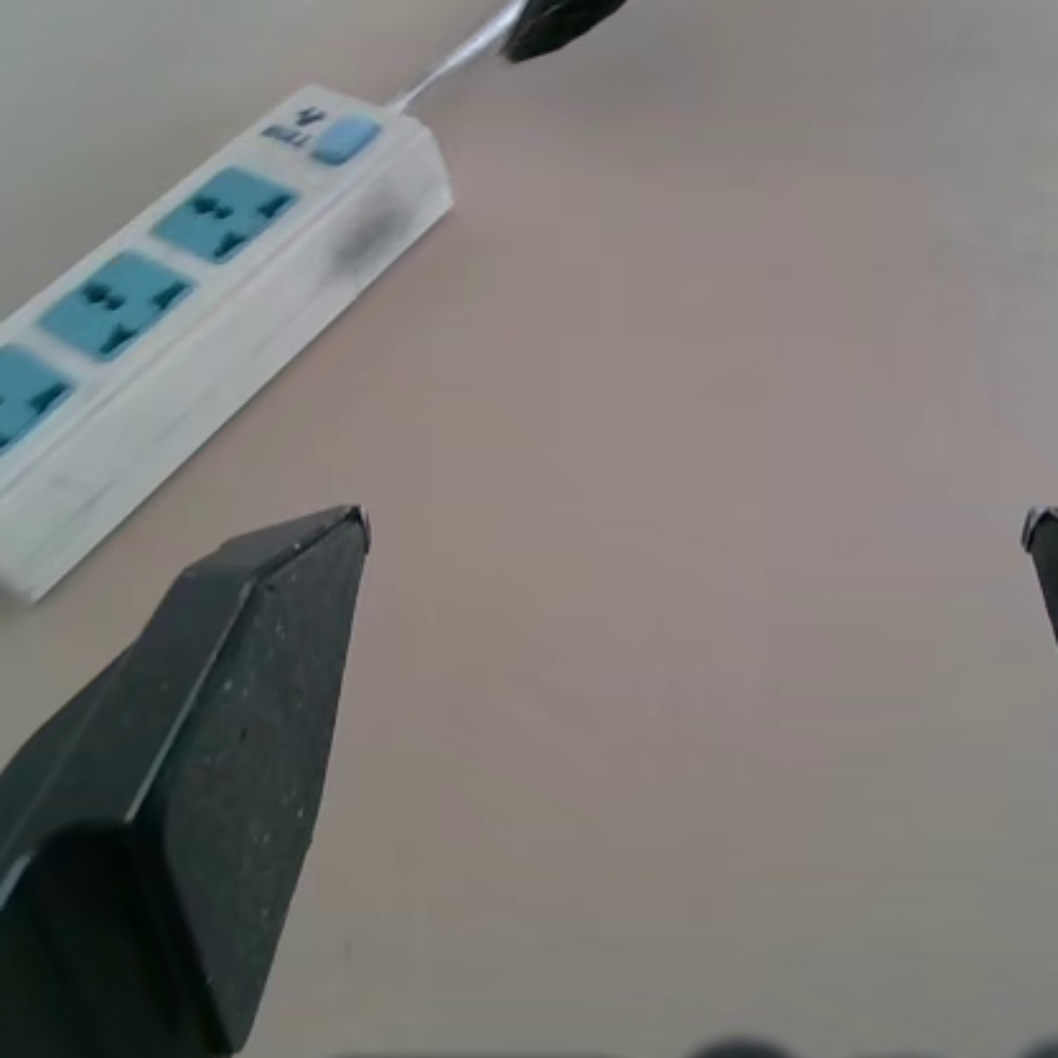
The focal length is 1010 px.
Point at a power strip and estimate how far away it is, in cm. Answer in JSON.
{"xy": [44, 436], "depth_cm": 25.5}
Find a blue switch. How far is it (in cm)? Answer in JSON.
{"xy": [349, 133], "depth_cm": 31.1}
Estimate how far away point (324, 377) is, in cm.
29.8
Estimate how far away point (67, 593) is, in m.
0.263
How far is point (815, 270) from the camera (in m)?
0.297
